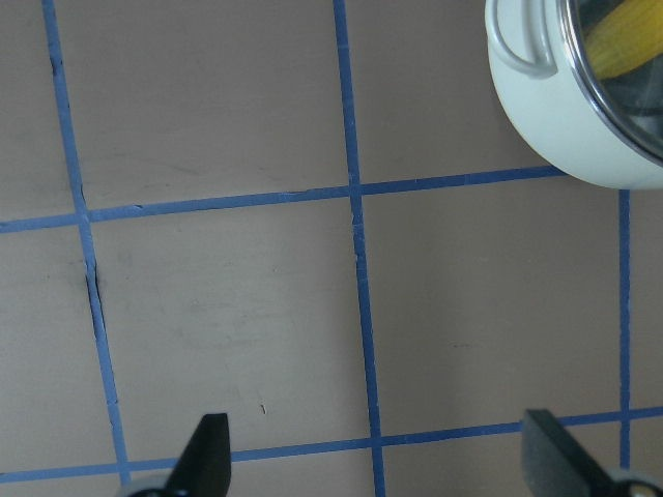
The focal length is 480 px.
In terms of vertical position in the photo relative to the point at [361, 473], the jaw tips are further up.
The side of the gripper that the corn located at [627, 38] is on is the right.
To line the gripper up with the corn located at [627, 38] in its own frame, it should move 19.0 cm to the right and 18.5 cm up.
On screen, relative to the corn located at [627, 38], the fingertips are lower.
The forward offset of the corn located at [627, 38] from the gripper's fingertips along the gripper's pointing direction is 18.8 cm.
